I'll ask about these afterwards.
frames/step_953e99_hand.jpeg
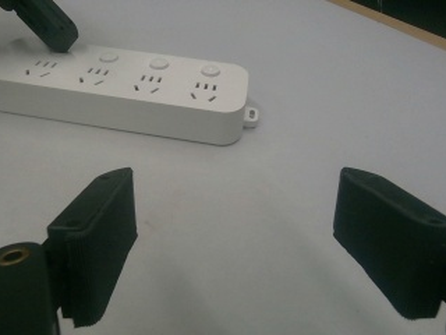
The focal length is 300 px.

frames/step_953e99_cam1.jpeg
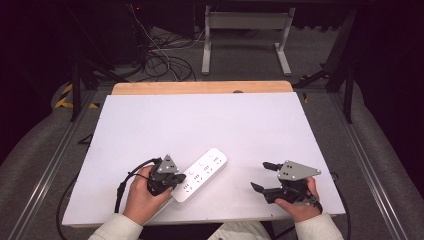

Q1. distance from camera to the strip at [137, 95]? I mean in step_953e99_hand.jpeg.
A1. 20.7 centimeters.

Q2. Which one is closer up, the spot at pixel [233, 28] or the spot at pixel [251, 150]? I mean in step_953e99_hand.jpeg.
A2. The spot at pixel [251, 150].

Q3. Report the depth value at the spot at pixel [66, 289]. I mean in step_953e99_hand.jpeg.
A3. 6.5 centimeters.

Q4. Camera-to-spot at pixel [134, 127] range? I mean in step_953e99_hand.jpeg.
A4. 22.1 centimeters.

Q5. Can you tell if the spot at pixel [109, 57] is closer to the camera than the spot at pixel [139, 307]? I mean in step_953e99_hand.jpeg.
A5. No.

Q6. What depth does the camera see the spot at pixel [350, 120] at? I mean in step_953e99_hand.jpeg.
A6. 26.5 centimeters.

